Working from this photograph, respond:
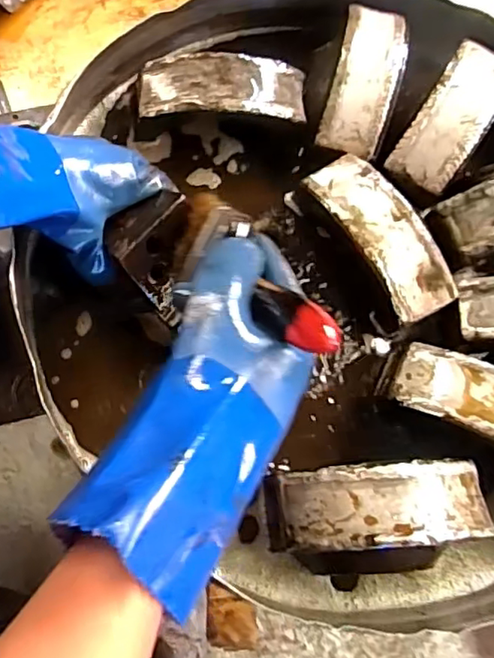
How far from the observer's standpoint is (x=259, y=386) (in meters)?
0.34

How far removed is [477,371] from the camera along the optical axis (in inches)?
21.37

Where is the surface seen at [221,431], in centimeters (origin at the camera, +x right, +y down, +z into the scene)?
(-1.7, 5.2, 31.3)

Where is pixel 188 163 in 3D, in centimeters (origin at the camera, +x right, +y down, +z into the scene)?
(-6.5, -17.1, 59.9)

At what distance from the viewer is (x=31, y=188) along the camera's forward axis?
404 millimetres

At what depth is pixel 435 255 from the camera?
0.56m

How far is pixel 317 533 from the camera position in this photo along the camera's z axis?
482mm

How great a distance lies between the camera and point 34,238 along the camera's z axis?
550mm

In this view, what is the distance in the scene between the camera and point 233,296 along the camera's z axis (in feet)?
1.18

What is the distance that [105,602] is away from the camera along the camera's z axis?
28.0cm

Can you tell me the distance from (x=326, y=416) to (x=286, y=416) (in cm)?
22.1

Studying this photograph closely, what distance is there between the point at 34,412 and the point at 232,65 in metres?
0.53

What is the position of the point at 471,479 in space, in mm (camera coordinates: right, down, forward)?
(165, 115, 526)

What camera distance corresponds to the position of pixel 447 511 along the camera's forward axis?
501 millimetres
